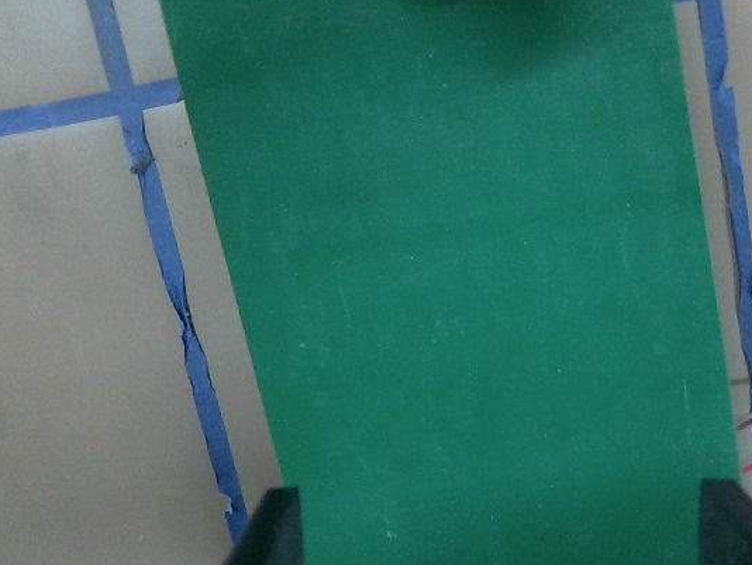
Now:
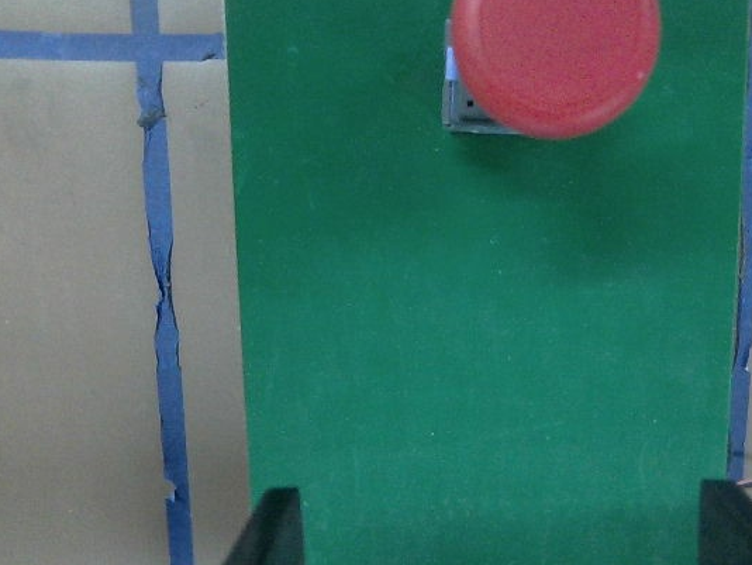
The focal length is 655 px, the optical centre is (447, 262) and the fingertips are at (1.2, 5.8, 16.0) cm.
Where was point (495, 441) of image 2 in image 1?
[496, 413]
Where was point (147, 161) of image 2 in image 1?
[146, 204]
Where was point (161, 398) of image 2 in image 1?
[201, 419]
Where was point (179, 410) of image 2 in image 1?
[220, 428]
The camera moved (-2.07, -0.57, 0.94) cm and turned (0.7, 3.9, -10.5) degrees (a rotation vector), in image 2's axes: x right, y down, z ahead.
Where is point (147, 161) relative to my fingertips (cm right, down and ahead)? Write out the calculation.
In image 1: (146, 204)
Lens distortion: small
With the camera's turn undone = (146, 204) rotated by (-0.7, -3.9, 10.5) degrees = (107, 150)
Parallax in x = 107 − 147 = -40 px
Pixels from centre = 107 − 447 = -340 px
Depth = (focal length × move right − pixels from centre × move ahead) ÷ parallax = (655 × (-2.07) − (-340) × 0.94) ÷ (-40) = (-1355.85 − (-319.6)) ÷ (-40) = -1036.25 ÷ (-40) = 25.9 cm
Right of the camera = (x − centre x) × depth ÷ focal length = (147 − 447) × 25.9 ÷ 655 = -11.9 cm
Down from the camera = (y − centre y) × depth ÷ focal length = (161 − 262) × 25.9 ÷ 655 = -4.0 cm
From the fingertips = (right, down, depth) − fingertips = (-11.9, -4.0, 25.9) − (1.2, 5.8, 16.0) = (-13.1, -9.8, 9.9) cm
Would closing now pinch that exact spot? no
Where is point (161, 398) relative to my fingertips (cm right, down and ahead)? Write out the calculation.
In image 1: (201, 419)
Lens distortion: small
With the camera's turn undone = (201, 419) rotated by (-0.7, -3.9, 10.5) degrees = (122, 379)
Parallax in x = 122 − 161 = -39 px
Pixels from centre = 122 − 447 = -325 px
Depth = (focal length × move right − pixels from centre × move ahead) ÷ parallax = (655 × (-2.07) − (-325) × 0.94) ÷ (-39) = (-1355.85 − (-305.5)) ÷ (-39) = -1050.35 ÷ (-39) = 26.9 cm
Right of the camera = (x − centre x) × depth ÷ focal length = (161 − 447) × 26.9 ÷ 655 = -11.7 cm
Down from the camera = (y − centre y) × depth ÷ focal length = (398 − 262) × 26.9 ÷ 655 = 5.6 cm
From the fingertips = (right, down, depth) − fingertips = (-11.7, 5.6, 26.9) − (1.2, 5.8, 16.0) = (-12.9, -0.2, 10.9) cm
Would closing now pinch that exact spot? no
